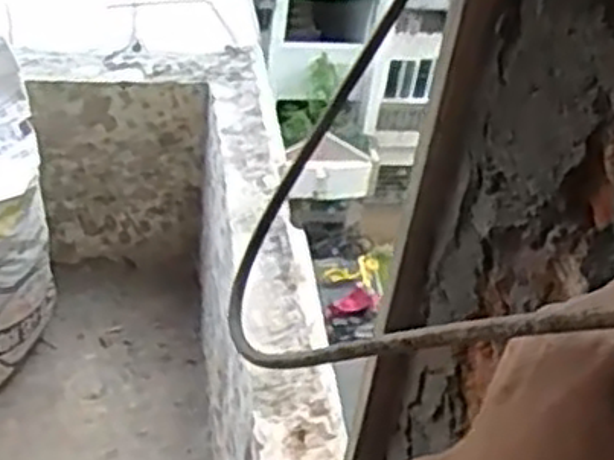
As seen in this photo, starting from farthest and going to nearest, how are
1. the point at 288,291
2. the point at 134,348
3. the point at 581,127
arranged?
1. the point at 134,348
2. the point at 288,291
3. the point at 581,127

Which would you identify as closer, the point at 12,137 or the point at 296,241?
the point at 296,241

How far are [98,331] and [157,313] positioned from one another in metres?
0.130

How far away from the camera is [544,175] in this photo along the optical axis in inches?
18.63

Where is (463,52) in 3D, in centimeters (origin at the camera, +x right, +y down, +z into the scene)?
(8.4, -9.5, 52.8)

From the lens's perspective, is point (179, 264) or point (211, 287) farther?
point (179, 264)

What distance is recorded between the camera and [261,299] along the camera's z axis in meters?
1.479

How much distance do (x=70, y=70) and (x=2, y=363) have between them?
577 millimetres

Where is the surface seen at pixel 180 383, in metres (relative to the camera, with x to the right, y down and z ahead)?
(-0.258, 0.312, 1.996)

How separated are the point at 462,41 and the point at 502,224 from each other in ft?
0.331

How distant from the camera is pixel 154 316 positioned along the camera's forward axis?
2.085m

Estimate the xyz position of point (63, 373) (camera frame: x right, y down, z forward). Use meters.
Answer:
(-0.496, 0.293, 1.981)

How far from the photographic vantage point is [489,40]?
0.508 m

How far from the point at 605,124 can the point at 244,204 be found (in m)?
1.243

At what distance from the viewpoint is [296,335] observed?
1.403 m

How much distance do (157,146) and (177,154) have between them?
0.050 m

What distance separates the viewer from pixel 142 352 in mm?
2043

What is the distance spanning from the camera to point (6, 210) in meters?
1.703

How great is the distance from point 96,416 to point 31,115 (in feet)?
1.955

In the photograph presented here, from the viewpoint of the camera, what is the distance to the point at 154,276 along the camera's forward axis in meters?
2.134

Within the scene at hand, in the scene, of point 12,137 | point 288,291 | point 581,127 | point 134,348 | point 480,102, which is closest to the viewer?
point 581,127

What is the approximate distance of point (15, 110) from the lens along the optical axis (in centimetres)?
178.3

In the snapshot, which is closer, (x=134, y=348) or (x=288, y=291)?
(x=288, y=291)
